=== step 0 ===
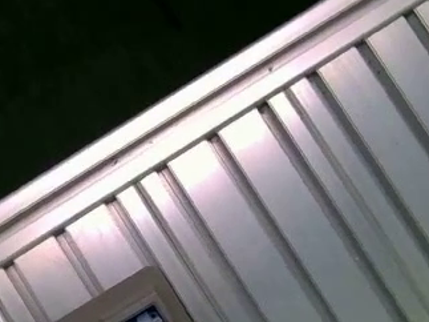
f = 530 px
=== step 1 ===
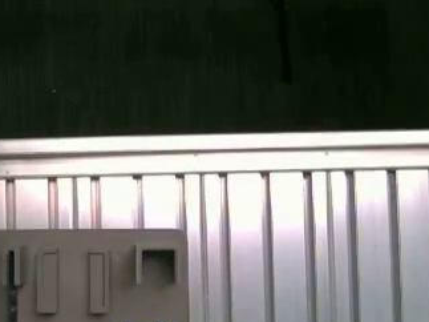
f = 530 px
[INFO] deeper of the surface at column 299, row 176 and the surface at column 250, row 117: the surface at column 250, row 117
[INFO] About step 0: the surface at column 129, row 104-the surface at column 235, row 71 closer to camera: the surface at column 235, row 71
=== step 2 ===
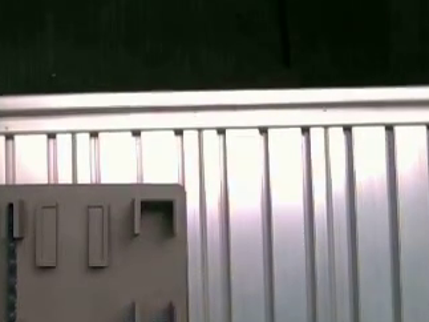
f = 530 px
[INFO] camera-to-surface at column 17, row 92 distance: 1258 mm
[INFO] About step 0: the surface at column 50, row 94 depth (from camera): 1141 mm
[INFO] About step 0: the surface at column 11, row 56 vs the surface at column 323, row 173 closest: the surface at column 323, row 173
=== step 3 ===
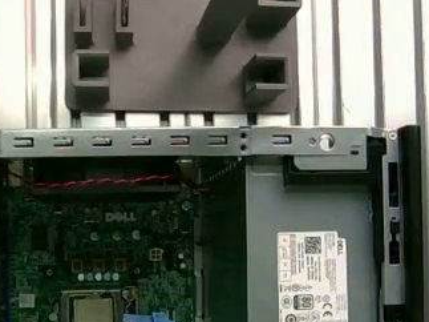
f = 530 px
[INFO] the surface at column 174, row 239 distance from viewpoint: 450 mm
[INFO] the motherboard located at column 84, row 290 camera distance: 423 mm
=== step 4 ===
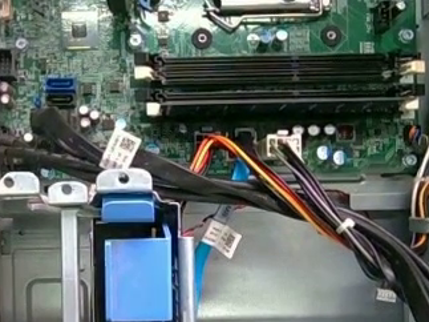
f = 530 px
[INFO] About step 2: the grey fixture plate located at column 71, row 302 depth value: 450 mm
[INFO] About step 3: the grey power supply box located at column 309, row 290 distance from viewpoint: 322 mm
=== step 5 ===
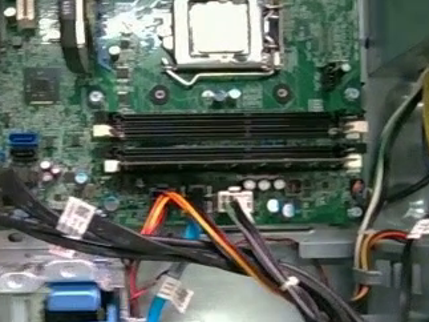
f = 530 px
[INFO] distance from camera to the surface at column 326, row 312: 268 mm
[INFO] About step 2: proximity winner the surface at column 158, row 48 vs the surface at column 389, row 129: the surface at column 389, row 129
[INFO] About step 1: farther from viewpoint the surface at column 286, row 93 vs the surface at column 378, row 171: the surface at column 286, row 93
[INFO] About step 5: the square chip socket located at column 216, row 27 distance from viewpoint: 334 mm
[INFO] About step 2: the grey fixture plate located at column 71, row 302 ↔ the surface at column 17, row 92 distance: 928 mm
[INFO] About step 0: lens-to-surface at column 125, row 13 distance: 1200 mm
